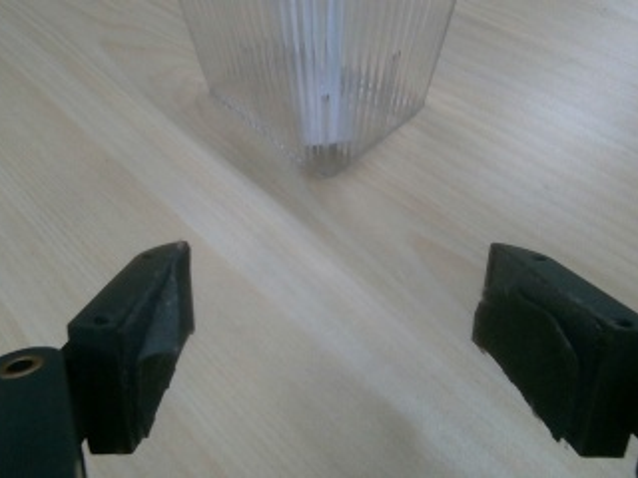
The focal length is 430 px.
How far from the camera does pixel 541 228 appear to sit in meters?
0.200

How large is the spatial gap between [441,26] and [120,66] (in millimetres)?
189

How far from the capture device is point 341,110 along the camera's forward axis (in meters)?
0.180

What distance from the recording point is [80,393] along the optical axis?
0.066 meters

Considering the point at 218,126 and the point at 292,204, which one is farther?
the point at 218,126

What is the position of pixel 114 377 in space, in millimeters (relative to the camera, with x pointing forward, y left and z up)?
(65, 32, -21)

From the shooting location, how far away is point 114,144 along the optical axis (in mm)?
228

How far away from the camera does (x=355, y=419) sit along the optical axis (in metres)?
0.159

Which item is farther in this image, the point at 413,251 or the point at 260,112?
the point at 260,112

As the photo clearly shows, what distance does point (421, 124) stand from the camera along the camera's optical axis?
0.233m

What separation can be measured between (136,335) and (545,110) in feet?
0.792

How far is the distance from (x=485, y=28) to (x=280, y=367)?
242 mm

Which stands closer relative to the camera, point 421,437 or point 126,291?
point 126,291

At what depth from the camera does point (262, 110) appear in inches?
8.30

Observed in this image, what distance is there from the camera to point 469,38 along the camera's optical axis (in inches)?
10.61

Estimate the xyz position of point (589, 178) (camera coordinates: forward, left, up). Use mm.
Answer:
(215, -130, 29)

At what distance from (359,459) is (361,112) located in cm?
14.0

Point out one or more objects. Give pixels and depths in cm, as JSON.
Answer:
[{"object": "cup", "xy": [319, 68], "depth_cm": 15.7}]
